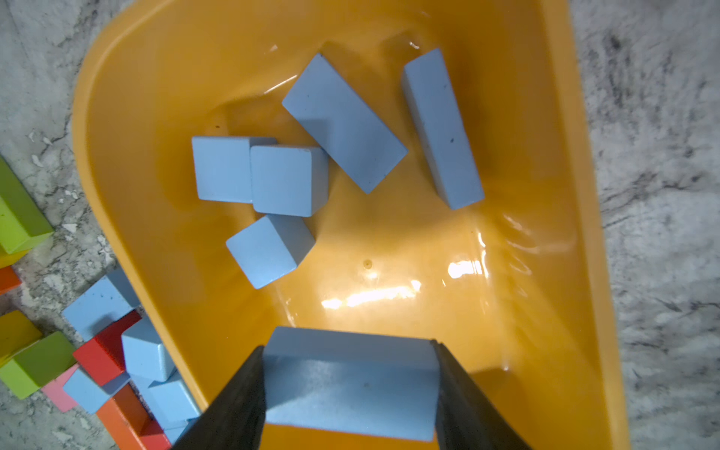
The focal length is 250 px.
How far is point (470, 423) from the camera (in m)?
0.066
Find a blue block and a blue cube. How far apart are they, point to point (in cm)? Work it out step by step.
Blue block: at (323, 104), depth ≈ 12.0 cm
Blue cube: at (271, 247), depth ≈ 12.7 cm
Gap across the image ≈ 7.0 cm
Depth gap = 12.7 − 12.0 = 0.7 cm
Straight-line distance = √(gap across the image² + depth gap²) = √(7.0² + 0.7²) = 7.0 cm
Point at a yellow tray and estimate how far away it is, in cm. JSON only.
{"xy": [488, 277], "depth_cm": 14.4}
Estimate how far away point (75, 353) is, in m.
0.178
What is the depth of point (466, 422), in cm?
6.8
